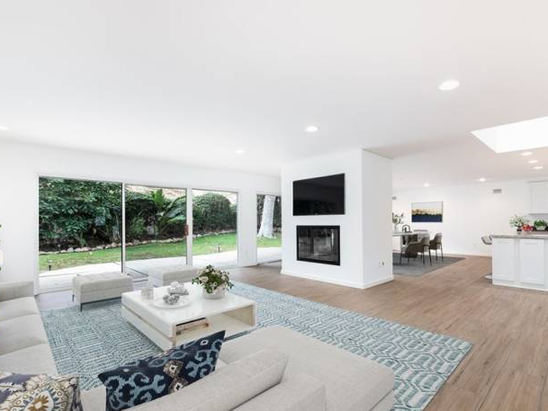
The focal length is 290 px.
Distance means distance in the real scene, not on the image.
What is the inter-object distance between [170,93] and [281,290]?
345 cm

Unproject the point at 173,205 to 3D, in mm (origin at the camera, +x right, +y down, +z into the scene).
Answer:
(-2259, 7, 6794)

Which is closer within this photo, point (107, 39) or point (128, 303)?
point (107, 39)

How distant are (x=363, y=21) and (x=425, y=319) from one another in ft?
10.5

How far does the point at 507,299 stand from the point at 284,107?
4.27m

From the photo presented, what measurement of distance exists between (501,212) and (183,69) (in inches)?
401

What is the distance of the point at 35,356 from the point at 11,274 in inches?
158

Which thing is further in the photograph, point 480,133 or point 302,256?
point 302,256

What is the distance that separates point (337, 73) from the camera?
249cm

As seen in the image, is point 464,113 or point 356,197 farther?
point 356,197

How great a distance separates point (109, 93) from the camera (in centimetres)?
299

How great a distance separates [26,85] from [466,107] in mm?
4438

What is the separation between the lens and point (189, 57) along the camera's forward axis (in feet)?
7.55

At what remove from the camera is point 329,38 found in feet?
6.60

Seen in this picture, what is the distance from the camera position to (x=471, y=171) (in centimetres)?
726

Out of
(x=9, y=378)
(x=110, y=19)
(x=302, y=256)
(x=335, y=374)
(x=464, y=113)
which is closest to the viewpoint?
(x=9, y=378)

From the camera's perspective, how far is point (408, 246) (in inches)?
275

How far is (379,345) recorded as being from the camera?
8.84 feet

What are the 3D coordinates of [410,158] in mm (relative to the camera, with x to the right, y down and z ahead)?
(2843, -962, 5847)

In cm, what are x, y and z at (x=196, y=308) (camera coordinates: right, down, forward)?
(-75, 101, 291)

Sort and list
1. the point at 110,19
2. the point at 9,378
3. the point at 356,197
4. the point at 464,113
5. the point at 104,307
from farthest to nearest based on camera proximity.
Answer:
1. the point at 356,197
2. the point at 104,307
3. the point at 464,113
4. the point at 110,19
5. the point at 9,378

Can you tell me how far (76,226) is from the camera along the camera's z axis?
5.72 m

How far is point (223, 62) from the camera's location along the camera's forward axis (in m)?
2.36
